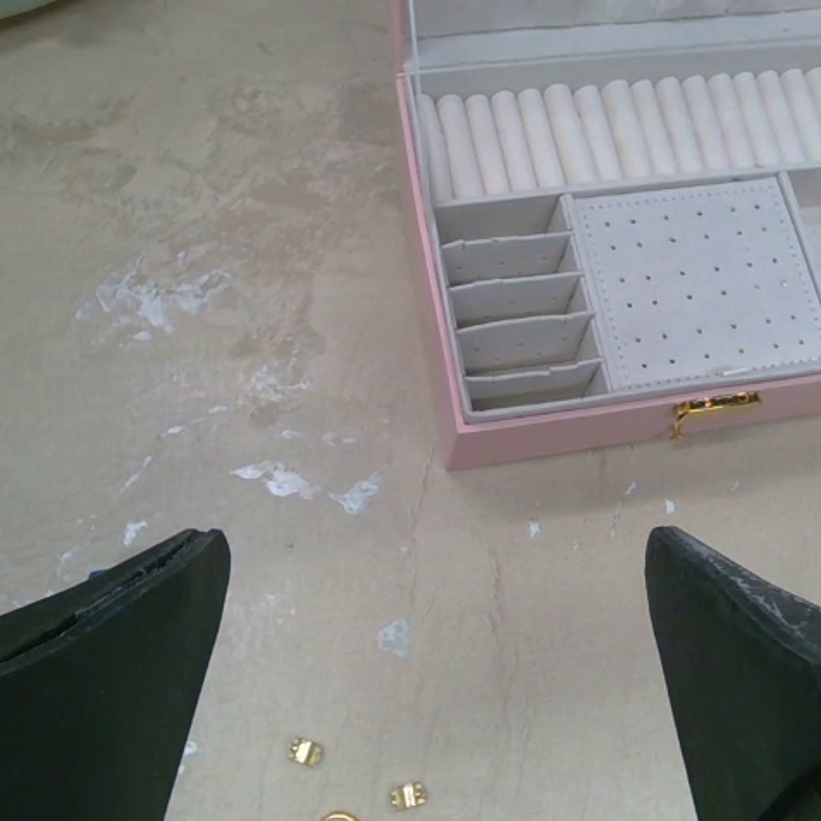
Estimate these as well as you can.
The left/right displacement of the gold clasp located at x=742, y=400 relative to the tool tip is 12.4cm to the right.
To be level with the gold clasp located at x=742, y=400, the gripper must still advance 13.9cm.
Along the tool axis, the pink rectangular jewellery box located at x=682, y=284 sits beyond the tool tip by 18.3cm.
